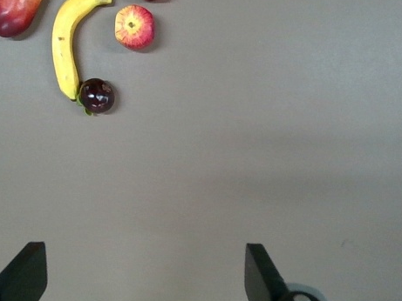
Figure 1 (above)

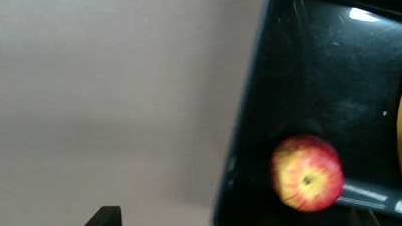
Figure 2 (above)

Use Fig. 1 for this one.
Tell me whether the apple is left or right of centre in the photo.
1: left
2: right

1: left

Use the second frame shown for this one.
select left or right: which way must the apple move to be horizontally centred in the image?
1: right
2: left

2: left

